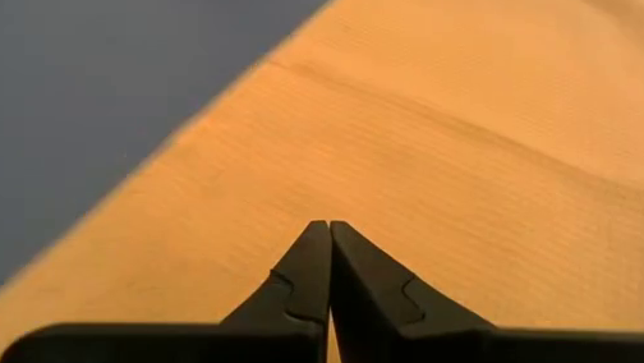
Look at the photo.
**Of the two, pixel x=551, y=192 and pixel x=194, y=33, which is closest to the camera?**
pixel x=551, y=192

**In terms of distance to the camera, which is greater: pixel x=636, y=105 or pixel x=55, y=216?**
pixel x=636, y=105

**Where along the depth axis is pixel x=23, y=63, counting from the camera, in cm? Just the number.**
20.1

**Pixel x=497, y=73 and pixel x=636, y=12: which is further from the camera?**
pixel x=636, y=12

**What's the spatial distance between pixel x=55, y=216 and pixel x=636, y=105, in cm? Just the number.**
27.3

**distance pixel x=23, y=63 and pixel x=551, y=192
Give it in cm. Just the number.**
26.0

